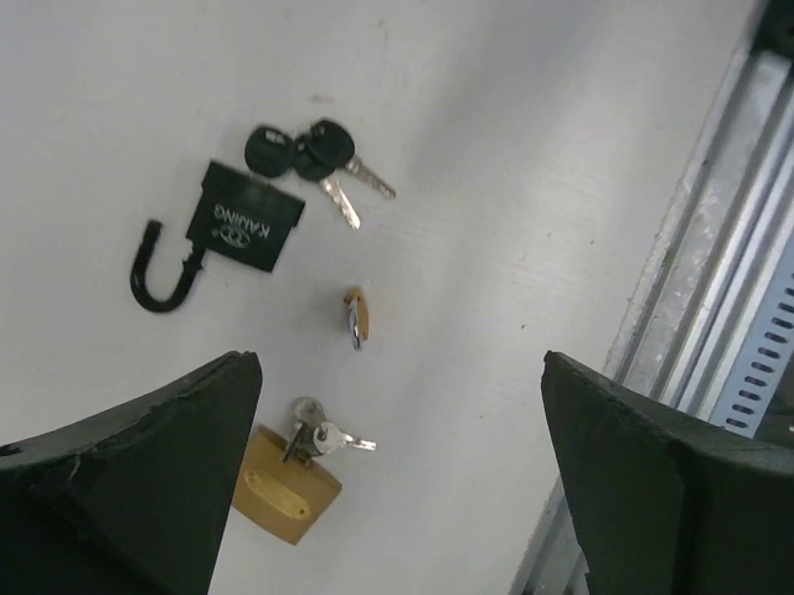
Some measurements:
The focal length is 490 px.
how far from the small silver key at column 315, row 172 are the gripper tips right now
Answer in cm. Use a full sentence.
From the end effector fingertips to the small silver key at column 315, row 172 it is 17.7 cm.
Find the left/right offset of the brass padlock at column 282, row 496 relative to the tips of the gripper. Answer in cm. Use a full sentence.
The off-center distance of the brass padlock at column 282, row 496 from the gripper centerline is 7.3 cm left.
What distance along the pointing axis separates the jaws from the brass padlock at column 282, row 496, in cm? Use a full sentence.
Counting only the direction the gripper points, the brass padlock at column 282, row 496 is ahead of the jaw tips by 1.9 cm.
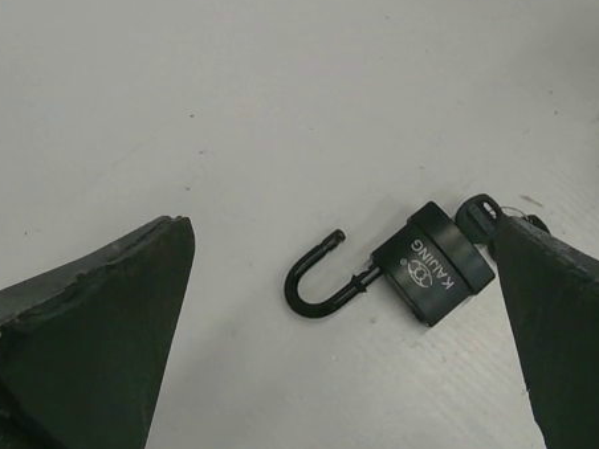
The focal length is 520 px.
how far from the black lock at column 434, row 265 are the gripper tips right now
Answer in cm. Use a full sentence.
From the end effector fingertips to the black lock at column 434, row 265 it is 15.0 cm.
